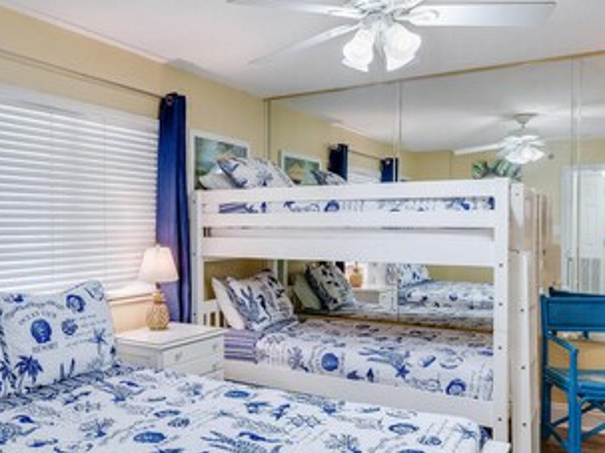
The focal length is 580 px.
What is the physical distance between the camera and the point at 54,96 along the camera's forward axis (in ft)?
10.1

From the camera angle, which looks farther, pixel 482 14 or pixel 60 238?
pixel 60 238

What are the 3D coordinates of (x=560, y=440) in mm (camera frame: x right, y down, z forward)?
(1480, 1248, 3541)

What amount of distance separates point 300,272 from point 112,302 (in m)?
1.70

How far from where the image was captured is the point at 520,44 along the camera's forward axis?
12.0ft

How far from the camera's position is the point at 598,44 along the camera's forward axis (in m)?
3.65

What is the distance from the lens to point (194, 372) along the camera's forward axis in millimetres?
3324

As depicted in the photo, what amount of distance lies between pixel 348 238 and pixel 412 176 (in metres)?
1.15

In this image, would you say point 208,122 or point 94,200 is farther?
point 208,122

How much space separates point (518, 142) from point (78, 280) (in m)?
3.05

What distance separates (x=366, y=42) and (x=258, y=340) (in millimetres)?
2056

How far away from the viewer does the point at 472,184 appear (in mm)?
3162

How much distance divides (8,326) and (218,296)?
1.72 metres

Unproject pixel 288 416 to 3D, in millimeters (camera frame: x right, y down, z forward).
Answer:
(-62, 720, 2188)

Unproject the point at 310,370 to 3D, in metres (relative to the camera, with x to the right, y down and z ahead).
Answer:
(0.03, 0.87, 3.51)

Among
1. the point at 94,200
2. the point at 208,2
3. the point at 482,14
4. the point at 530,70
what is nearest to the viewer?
the point at 482,14

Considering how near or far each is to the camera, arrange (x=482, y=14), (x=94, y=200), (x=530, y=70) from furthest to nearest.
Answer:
(x=530, y=70) → (x=94, y=200) → (x=482, y=14)

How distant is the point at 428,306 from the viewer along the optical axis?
4.22 m

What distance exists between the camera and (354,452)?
1876 millimetres

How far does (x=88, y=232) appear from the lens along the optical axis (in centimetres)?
332

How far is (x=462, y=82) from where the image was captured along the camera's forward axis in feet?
13.8

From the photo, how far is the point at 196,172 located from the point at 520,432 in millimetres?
2593

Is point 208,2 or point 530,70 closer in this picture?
point 208,2
